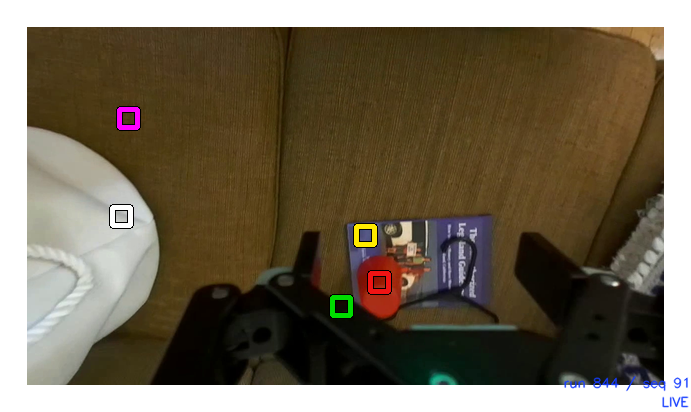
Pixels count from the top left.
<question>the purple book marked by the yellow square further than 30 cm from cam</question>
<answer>Yes</answer>
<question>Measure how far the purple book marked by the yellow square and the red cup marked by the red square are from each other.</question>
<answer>I'd say 9.5 cm.</answer>
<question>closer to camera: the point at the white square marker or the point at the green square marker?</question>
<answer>The point at the green square marker is in front.</answer>
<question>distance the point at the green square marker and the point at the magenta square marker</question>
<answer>Around 62.4 cm, point to point.</answer>
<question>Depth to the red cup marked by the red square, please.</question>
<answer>It's 52.7 cm away.</answer>
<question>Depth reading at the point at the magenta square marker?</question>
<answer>Somewhere near 58.3 cm.</answer>
